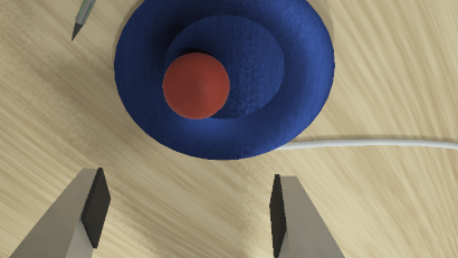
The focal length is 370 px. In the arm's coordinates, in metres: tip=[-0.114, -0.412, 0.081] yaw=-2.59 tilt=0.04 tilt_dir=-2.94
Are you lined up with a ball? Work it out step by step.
Ball: pixel (196, 85)
Going straight down, the gripper lands at: (199, 19)
Error right in the picture ≈ -0.001 m
Error up in the picture ≈ -0.025 m
Picture right, in the arm's axes = (cos(yaw), sin(yaw)) = (cos(-2.59), sin(-2.59)) = (-0.852, -0.524)
Picture up, in the arm's axes = (-sin(yaw), cos(yaw)) = (0.524, -0.852)
Move = error right × picture right + error up × picture up = -0.001 × (-0.852, -0.524) + (-0.025) × (0.524, -0.852) = (-0.012, 0.022) m
New position = tip + move = (-0.114, -0.412) + (-0.012, 0.022) = (-0.126, -0.390) m
Distance to move = √((-0.012)² + 0.022²) = 0.025 m
Lined up (within 0.02 m)? 0.025 ≥ 0.02, so no
